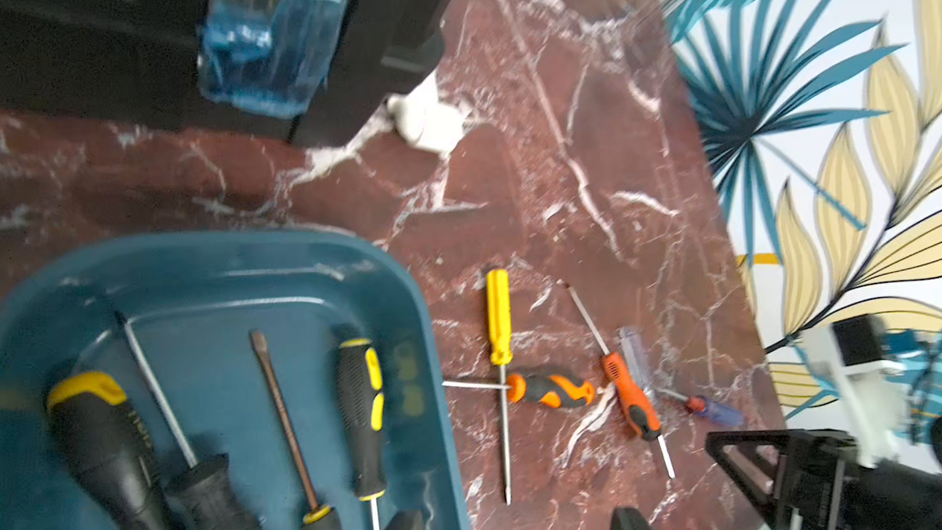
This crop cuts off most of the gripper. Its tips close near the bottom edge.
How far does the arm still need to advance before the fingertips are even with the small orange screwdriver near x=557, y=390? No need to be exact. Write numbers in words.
eight inches
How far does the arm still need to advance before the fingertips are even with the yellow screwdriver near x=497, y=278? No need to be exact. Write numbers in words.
ten inches
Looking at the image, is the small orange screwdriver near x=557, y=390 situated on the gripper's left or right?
right
